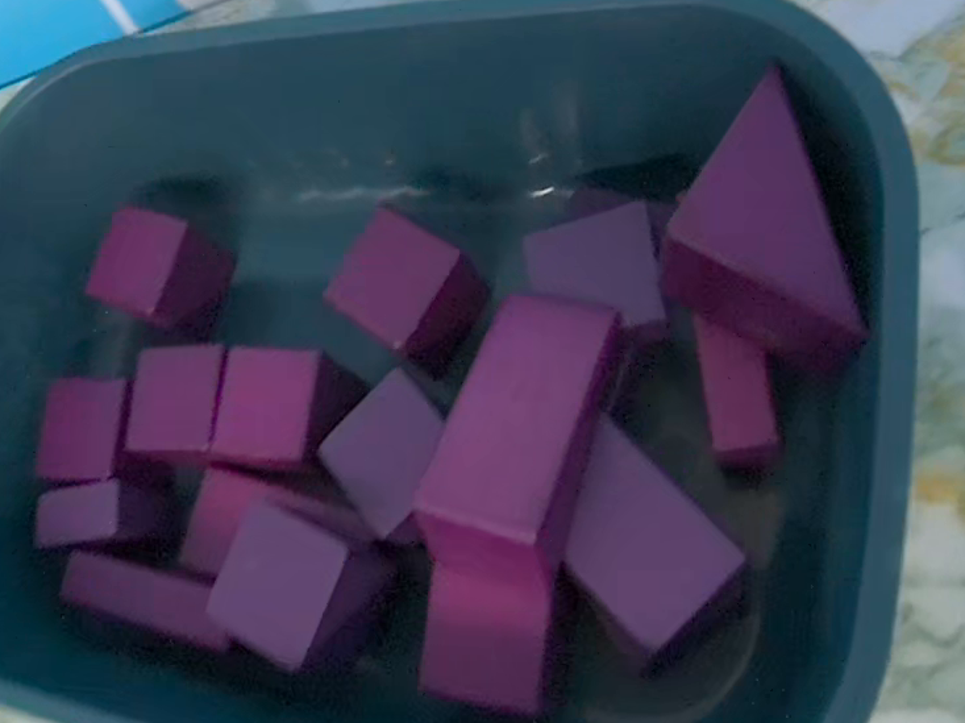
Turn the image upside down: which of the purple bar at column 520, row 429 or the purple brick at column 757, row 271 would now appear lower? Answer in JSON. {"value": "the purple brick"}
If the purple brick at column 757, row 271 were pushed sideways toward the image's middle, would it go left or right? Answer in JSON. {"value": "left"}
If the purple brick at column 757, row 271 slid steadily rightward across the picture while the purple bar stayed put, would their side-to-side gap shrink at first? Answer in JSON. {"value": "no"}
